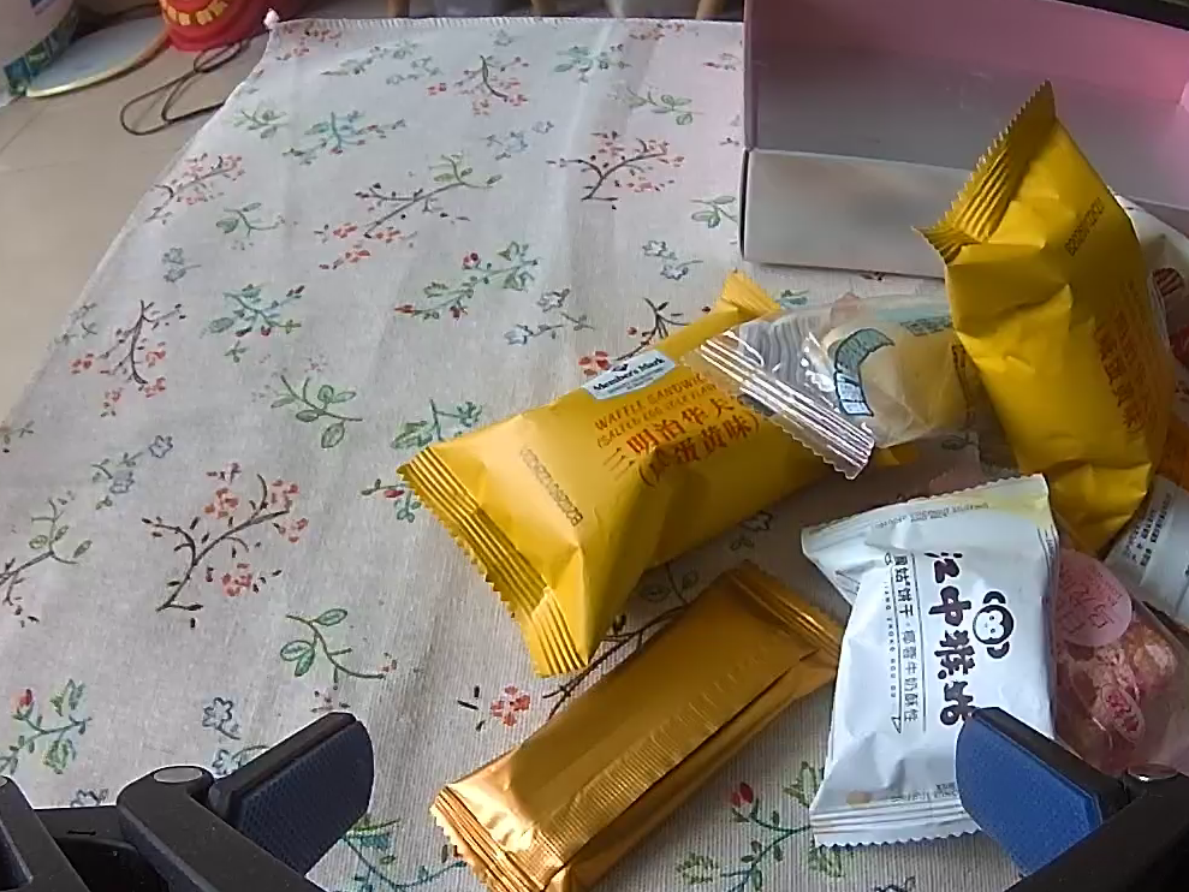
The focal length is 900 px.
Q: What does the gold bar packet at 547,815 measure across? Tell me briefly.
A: roughly 0.033m
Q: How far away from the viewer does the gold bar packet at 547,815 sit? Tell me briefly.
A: Approximately 0.185m.
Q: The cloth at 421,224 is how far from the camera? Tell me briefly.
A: Somewhere near 0.331m.
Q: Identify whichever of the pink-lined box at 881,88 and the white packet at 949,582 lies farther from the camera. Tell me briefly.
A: Farther: the pink-lined box
